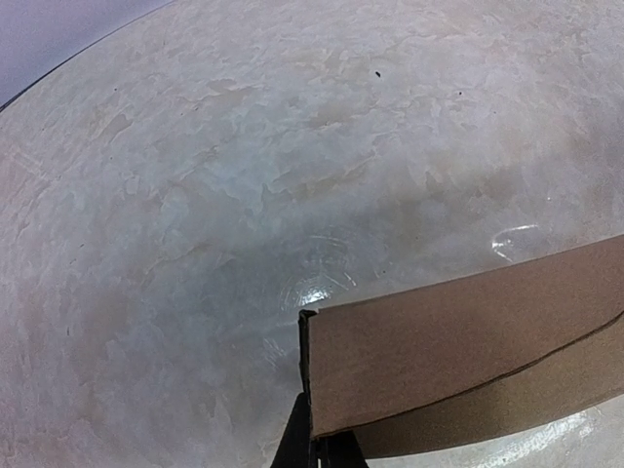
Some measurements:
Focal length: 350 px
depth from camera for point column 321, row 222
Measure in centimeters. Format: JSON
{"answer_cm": 21.8}
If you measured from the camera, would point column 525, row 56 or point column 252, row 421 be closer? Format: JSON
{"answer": "point column 252, row 421"}
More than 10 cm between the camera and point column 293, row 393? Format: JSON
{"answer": true}
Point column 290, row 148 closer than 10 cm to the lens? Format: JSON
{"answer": false}
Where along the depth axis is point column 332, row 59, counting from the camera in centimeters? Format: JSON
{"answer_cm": 26.2}
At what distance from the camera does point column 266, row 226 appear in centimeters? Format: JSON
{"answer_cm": 22.3}
